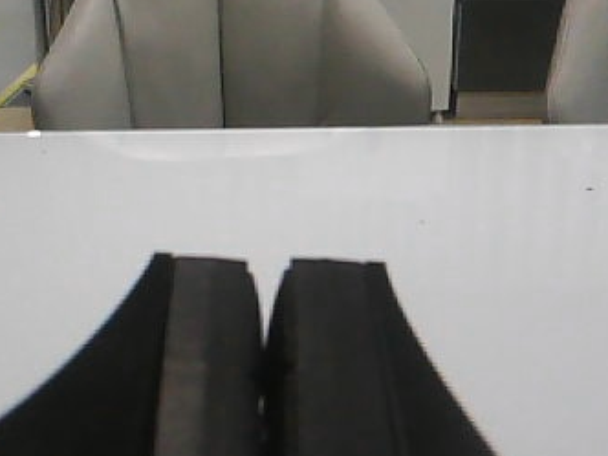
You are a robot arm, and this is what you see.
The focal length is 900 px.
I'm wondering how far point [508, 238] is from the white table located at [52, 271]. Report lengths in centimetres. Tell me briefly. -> Around 32.7 centimetres, point to point.
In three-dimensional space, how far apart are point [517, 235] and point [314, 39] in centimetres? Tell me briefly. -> Close to 56.7 centimetres.
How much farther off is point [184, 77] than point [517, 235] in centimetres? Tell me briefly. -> The gap is 49.2 centimetres.
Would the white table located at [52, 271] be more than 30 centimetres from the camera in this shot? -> yes
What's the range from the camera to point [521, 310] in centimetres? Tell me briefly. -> The depth is 57.2 centimetres.
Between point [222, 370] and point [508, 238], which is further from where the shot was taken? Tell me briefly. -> The more distant is point [508, 238].
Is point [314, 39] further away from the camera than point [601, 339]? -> yes
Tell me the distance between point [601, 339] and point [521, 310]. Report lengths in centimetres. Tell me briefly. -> roughly 5.0 centimetres
